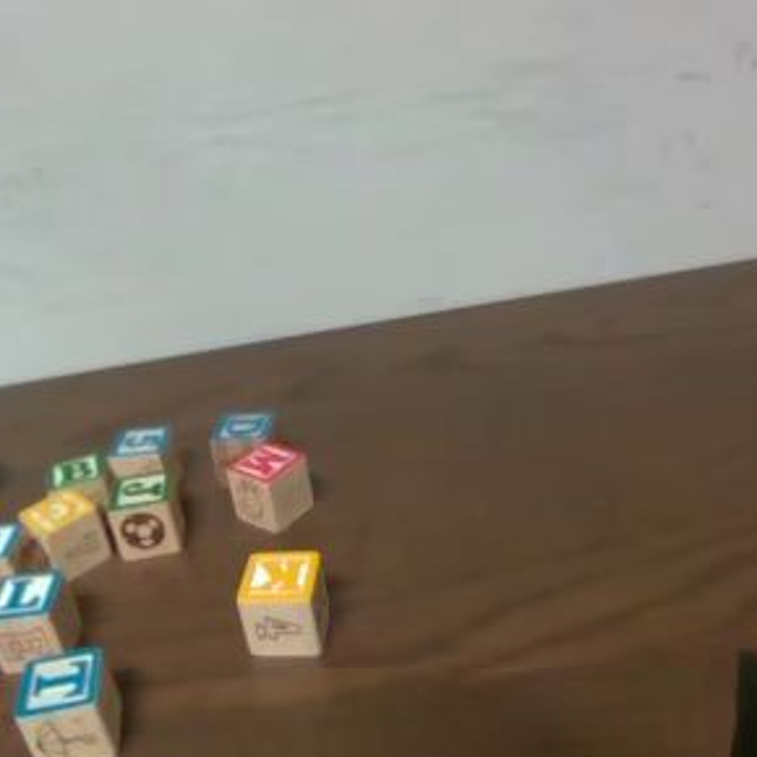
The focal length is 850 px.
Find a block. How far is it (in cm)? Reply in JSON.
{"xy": [69, 706], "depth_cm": 29.8}
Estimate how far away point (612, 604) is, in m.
0.34
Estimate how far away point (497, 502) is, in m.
0.41
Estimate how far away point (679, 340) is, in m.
0.52
